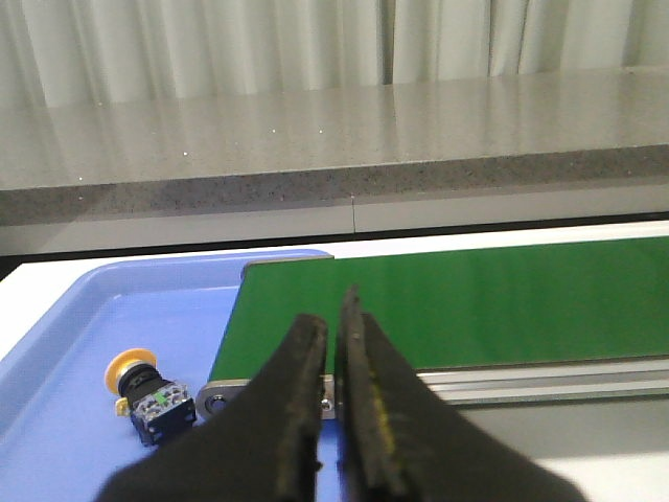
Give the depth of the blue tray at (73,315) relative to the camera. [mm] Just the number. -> 477
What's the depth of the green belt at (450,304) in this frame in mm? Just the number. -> 361
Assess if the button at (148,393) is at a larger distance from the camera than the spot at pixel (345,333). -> yes
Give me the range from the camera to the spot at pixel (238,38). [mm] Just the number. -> 1112
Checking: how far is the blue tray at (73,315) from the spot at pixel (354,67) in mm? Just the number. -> 843
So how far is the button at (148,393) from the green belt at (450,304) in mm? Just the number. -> 218
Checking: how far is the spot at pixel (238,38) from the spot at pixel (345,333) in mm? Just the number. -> 1114
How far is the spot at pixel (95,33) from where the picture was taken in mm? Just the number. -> 1109
